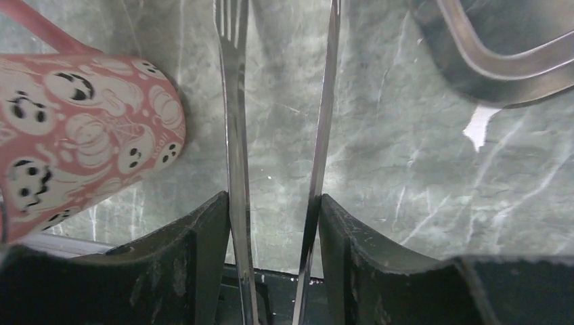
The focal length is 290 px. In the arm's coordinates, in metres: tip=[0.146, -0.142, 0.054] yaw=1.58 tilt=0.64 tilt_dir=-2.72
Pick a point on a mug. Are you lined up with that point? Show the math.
Mug: at (92, 120)
Where the gripper would land if lowered straight down: (299, 168)
Gap right in the picture ≈ -0.086 m
Gap up in the picture ≈ 0.039 m
Picture right, in the arm's axes = (cos(yaw), sin(yaw)) = (cos(1.58), sin(1.58)) = (-0.009, 1.000)
Picture up, in the arm's axes = (-sin(yaw), cos(yaw)) = (-1.000, -0.009)
Move = gap right × picture right + gap up × picture up = -0.086 × (-0.009, 1.000) + 0.039 × (-1.000, -0.009) = (-0.038, -0.086) m
Target = tip + move = (0.146, -0.142) + (-0.038, -0.086) = (0.108, -0.228) m
Distance to move = √((-0.038)² + (-0.086)²) = 0.094 m
Lined up (within 0.02 m)? 0.094 ≥ 0.02, so no
